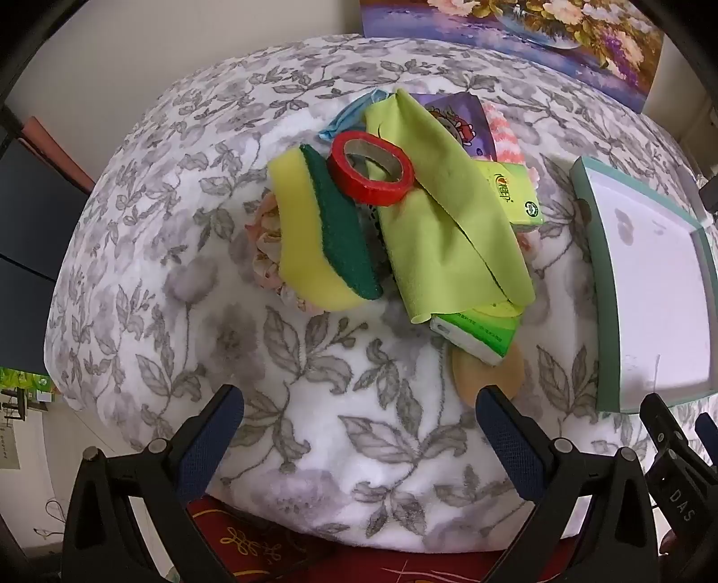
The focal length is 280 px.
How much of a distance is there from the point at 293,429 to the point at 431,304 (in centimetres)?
12.4

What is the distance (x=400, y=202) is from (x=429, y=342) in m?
0.09

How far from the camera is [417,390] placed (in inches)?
6.73

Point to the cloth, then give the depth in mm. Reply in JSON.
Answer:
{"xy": [448, 224], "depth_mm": 151}

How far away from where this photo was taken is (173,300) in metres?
0.21

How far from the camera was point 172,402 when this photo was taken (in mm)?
189

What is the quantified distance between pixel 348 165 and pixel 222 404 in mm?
143

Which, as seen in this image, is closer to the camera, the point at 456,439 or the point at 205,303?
the point at 456,439

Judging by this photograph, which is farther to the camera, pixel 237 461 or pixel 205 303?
pixel 205 303

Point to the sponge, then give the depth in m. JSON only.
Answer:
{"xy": [327, 233], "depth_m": 0.126}

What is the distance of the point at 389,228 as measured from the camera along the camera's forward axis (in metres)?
0.16

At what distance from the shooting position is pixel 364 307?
0.19 meters

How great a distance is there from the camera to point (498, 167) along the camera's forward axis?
5.81 inches

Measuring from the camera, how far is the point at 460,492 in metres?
0.15

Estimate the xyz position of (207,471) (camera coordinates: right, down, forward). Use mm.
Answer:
(-49, 53, 69)

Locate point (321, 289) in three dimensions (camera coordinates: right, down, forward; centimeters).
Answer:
(-1.8, -0.9, 13.2)

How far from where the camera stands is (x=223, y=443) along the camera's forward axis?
0.275 ft

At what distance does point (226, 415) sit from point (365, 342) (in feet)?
0.36

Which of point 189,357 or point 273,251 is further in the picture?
point 189,357
